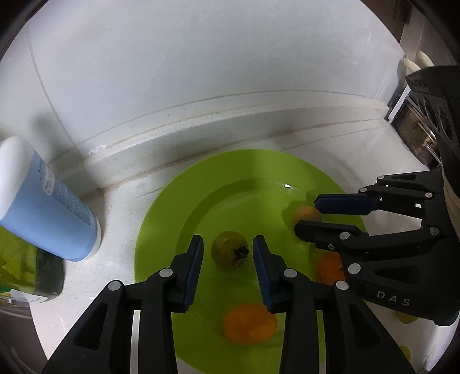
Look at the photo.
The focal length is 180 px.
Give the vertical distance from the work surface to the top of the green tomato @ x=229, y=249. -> 3.4 cm
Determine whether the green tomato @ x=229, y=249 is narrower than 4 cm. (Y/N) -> Y
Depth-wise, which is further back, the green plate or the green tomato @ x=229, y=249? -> The green plate
